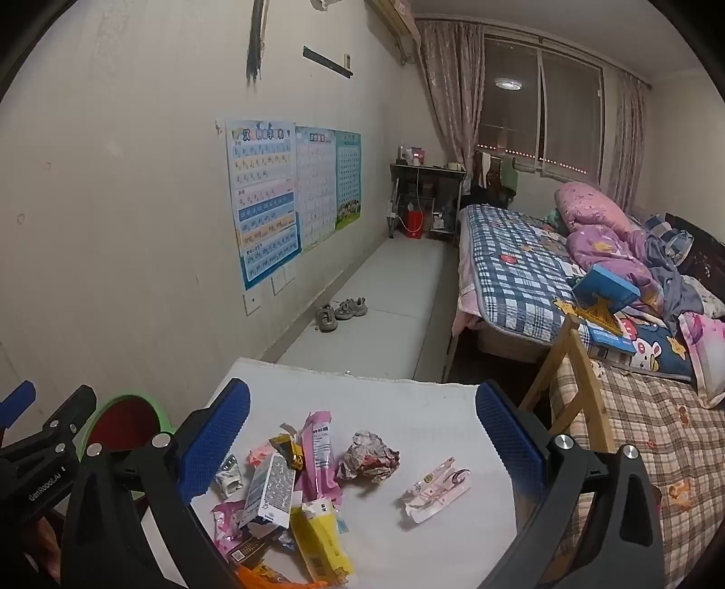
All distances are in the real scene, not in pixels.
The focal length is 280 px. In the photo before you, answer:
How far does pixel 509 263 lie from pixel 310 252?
90.1 cm

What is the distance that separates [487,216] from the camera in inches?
64.97

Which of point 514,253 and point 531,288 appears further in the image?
point 514,253

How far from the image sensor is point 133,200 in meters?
0.443

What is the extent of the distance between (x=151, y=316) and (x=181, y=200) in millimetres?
311

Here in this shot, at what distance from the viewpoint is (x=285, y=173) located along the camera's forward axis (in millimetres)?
989

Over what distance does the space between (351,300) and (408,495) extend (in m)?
1.201

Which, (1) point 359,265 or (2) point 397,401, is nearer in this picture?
(2) point 397,401

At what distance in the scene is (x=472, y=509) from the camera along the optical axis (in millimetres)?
296

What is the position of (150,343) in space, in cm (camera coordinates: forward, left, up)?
(57.5, 55.8, -9.8)

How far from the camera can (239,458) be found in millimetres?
361

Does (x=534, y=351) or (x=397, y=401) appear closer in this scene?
(x=397, y=401)

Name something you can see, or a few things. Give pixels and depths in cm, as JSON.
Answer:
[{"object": "yellow packet", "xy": [319, 544], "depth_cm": 21.3}, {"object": "white table", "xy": [399, 399], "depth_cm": 48.1}, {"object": "bed", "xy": [520, 271], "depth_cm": 89.2}, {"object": "blue-and-white carton", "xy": [271, 491], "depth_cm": 24.7}, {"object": "flat pink wrapper", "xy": [437, 491], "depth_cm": 31.8}, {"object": "crumpled paper ball", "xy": [369, 458], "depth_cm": 32.8}]

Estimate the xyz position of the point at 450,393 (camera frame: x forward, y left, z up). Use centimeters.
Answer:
(48.9, -16.6, -16.3)

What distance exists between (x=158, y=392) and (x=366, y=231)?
1.771m

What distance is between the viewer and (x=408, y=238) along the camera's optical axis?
2643mm

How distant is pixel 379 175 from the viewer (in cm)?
209.3

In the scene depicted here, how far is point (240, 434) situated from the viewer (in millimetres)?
400
